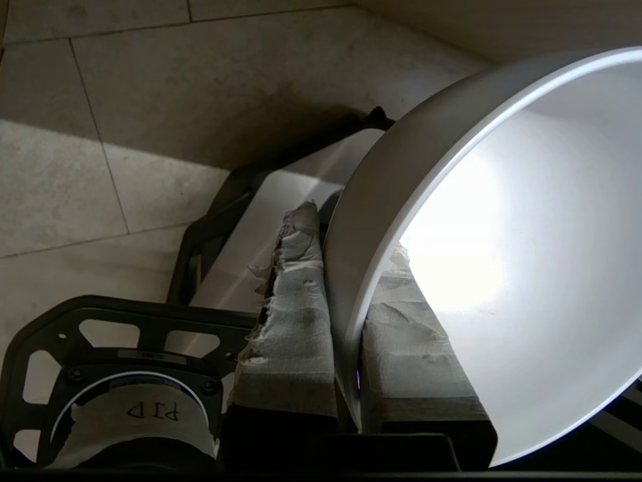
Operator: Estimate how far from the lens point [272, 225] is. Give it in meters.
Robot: 0.58 meters
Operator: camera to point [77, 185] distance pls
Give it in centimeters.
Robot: 72 centimeters
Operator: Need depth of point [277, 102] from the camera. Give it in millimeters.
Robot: 757 millimeters
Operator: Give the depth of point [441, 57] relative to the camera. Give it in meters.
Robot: 0.81 meters
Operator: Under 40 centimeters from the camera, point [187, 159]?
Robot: no
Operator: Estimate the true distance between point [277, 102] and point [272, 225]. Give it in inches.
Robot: 11 inches
